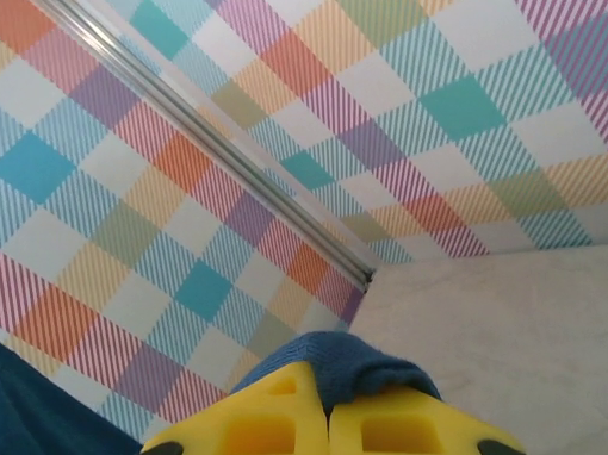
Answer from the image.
- Depth-wise, the surface at (334,237) or the surface at (371,155): which comes first?
- the surface at (371,155)
- Is the surface at (275,157) nearer the camera than the surface at (572,401) is?
- no
- Can you tell how far the surface at (175,300) is from the camera, in mm?
- about 843 millimetres
- Distance, the surface at (175,300) to the surface at (334,237), in mm?
- about 370 millimetres
- How far from the camera would you say the surface at (460,54) is, in mm?
- about 543 millimetres
